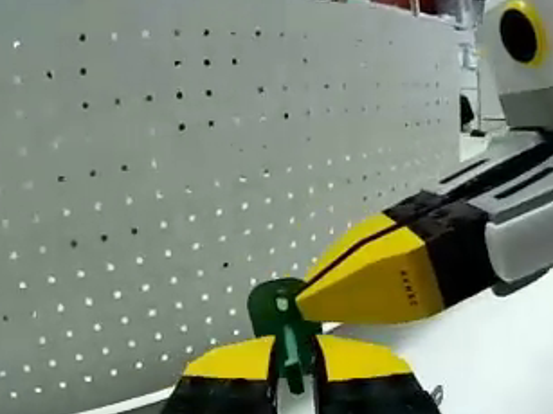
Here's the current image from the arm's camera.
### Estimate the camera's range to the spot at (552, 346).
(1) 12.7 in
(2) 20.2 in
1

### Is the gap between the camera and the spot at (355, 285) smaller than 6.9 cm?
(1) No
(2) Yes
1

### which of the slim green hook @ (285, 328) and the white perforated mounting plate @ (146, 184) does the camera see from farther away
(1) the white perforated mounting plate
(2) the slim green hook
1

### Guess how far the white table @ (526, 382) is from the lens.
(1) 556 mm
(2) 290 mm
2

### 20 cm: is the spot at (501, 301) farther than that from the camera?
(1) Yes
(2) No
1

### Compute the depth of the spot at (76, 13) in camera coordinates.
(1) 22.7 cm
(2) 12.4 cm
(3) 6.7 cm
1

